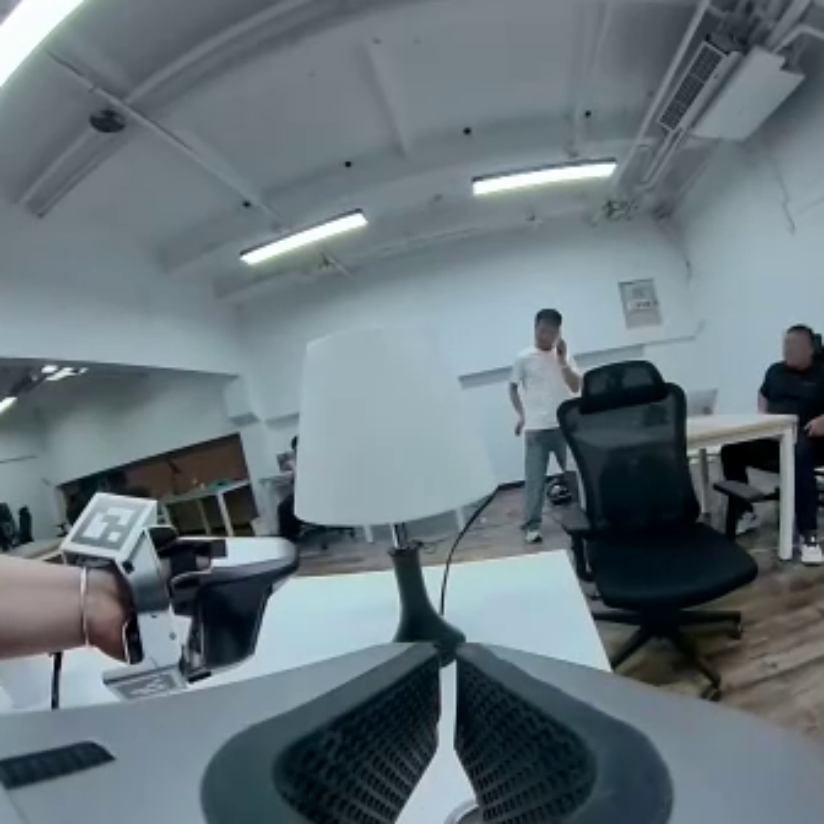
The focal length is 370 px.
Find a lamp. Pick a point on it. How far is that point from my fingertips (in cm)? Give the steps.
Where the fingertips would meet: pixel (426, 634), depth ≈ 10.7 cm
Lamp: pixel (388, 430), depth ≈ 32.3 cm
Forward = object depth − fingertip depth = 32.3 − 10.7 = 21.6 cm
Right of the fingertips ≈ -4.6 cm
Down from the fingertips ≈ -7.9 cm
Distance = √(forward² + right² + down²) = √(21.6² + (-4.6)² + (-7.9)²) = 23.5 cm
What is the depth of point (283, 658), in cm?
45.4
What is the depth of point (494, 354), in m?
4.199
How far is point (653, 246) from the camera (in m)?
3.773
